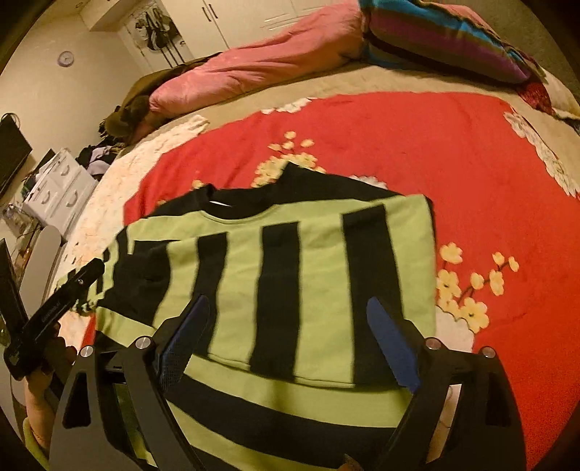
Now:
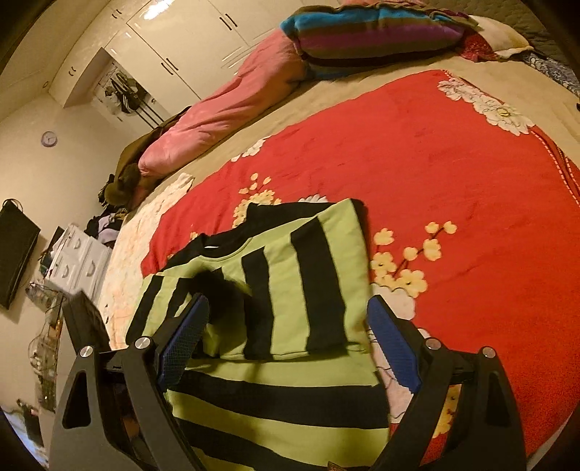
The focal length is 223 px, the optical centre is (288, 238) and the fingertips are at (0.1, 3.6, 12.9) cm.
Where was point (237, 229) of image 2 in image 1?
[262, 190]
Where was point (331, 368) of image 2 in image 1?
[372, 405]
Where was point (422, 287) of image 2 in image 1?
[483, 322]
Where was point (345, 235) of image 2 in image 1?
[416, 239]
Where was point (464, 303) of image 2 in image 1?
[514, 348]
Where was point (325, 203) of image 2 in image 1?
[387, 191]
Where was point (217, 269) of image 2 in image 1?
[221, 233]
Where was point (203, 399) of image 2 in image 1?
[178, 405]
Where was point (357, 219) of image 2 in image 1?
[431, 223]
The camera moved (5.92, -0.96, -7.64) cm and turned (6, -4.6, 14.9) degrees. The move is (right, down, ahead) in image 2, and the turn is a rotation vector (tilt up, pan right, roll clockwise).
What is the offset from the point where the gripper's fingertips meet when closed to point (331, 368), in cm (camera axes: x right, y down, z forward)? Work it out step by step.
Match in image 1: (372, 405)
Lens distortion: too large to triangulate
Depth by eye ≈ 16.8 cm
Right of the camera ≈ 3.8 cm
Down from the camera ≈ 11.4 cm
Offset = (right, down, depth) - fingertips = (3.8, 11.4, 16.8) - (0.1, 3.6, 12.9) = (3.7, 7.8, 3.9) cm
Would closing now pinch that exact spot? no
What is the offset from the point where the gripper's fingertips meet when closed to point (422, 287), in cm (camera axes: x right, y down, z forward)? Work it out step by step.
Match in image 1: (483, 322)
Lens distortion: too large to triangulate
Depth by eye ≈ 17.7 cm
Right of the camera ≈ 12.5 cm
Down from the camera ≈ 4.6 cm
Offset = (right, down, depth) - fingertips = (12.5, 4.6, 17.7) - (0.1, 3.6, 12.9) = (12.4, 1.0, 4.8) cm
Would closing now pinch that exact spot? no
